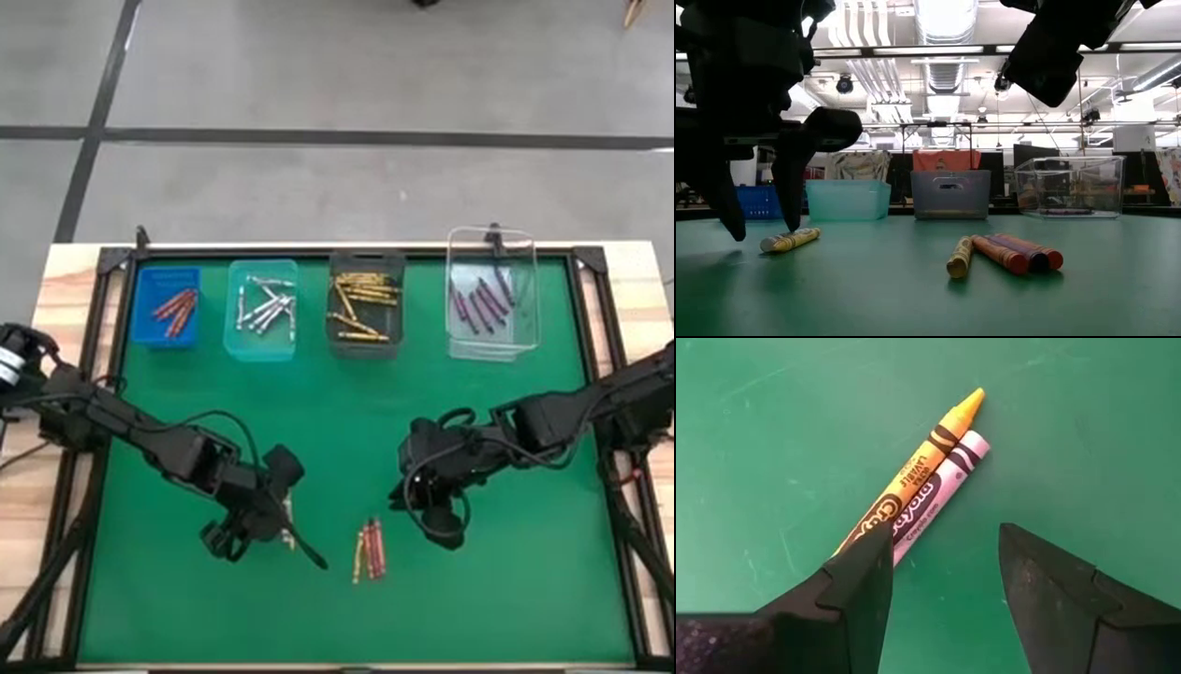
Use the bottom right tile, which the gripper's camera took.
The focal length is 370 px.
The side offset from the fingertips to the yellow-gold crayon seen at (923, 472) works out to 0.008 m to the left.
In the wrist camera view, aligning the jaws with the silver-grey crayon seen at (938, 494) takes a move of 0.003 m to the left and 0.011 m up.
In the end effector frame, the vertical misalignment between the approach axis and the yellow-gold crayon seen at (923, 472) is 0.018 m up.
